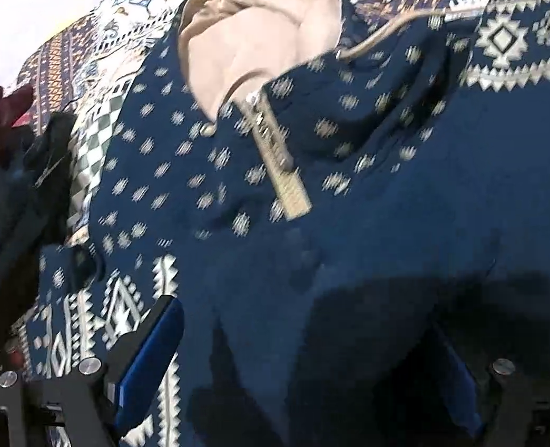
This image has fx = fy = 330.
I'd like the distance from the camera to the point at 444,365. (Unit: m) 0.077
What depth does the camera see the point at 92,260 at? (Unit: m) 0.197
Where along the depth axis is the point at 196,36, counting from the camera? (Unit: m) 0.279
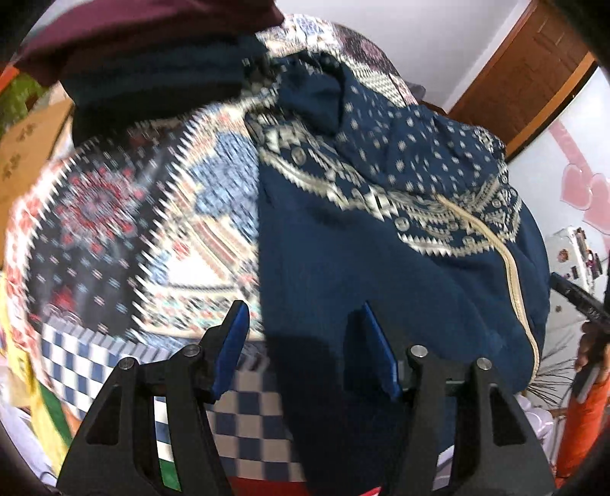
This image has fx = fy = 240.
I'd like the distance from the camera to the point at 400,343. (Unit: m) 0.079
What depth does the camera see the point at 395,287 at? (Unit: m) 0.135
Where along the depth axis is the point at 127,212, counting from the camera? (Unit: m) 0.154
